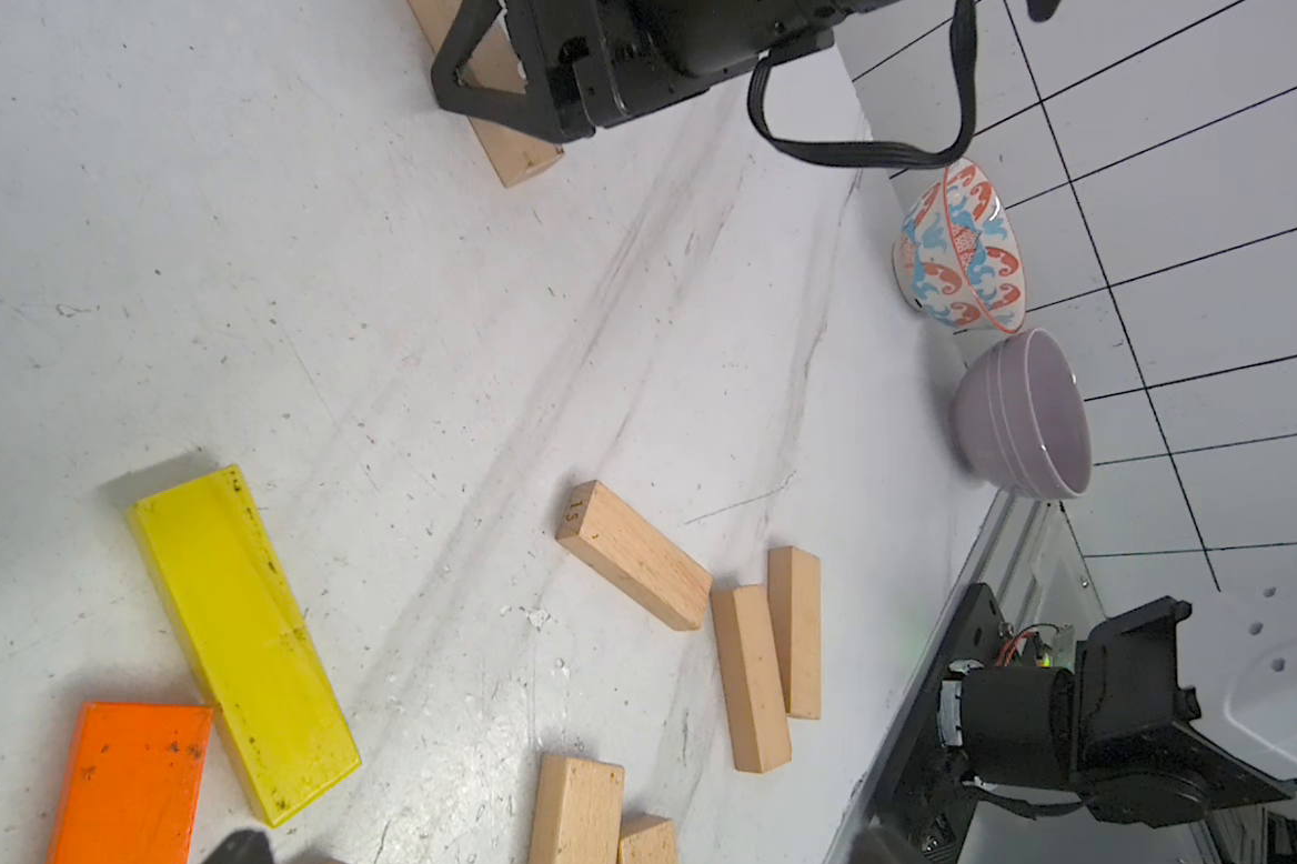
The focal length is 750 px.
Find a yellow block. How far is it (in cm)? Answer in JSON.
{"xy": [201, 530], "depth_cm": 20.1}
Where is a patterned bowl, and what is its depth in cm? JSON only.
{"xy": [956, 252], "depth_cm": 49.8}
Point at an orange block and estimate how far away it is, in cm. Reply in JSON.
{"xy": [120, 849], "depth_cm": 17.7}
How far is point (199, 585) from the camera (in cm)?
19.8
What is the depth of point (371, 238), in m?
0.269
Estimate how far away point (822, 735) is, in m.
0.382
